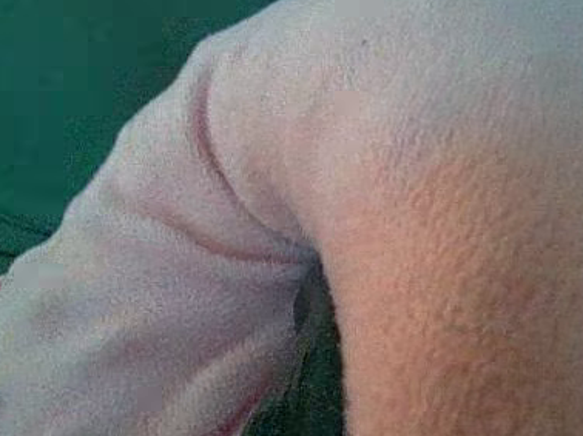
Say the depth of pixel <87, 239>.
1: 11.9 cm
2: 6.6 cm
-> 1
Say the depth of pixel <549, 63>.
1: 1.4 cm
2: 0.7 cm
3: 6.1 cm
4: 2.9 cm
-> 3
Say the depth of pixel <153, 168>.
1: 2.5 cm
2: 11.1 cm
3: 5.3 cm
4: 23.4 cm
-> 2
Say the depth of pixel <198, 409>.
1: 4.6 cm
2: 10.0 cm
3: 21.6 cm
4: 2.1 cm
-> 2
